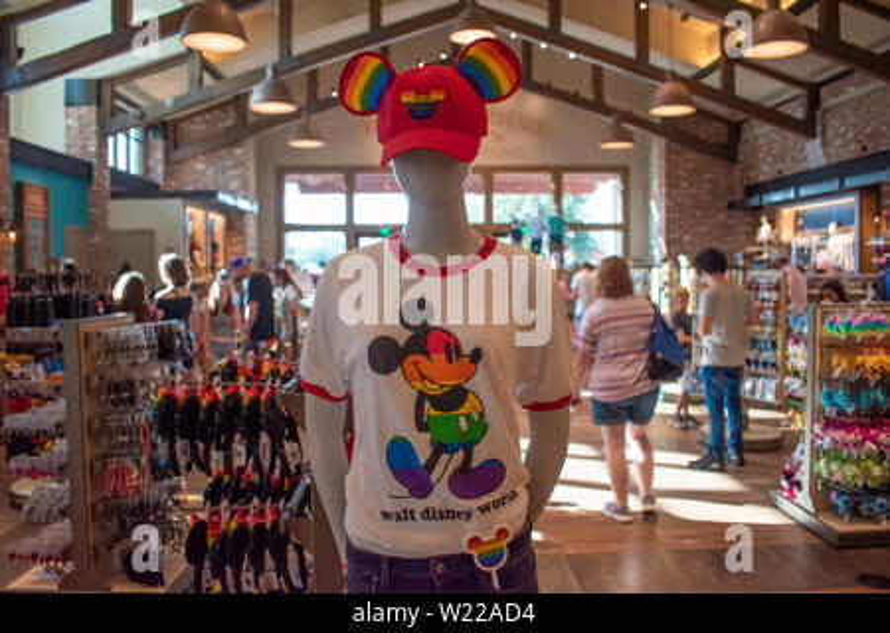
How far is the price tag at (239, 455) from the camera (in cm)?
287.7
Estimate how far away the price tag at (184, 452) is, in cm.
307.0
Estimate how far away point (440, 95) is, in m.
1.382
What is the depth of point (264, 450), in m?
3.106
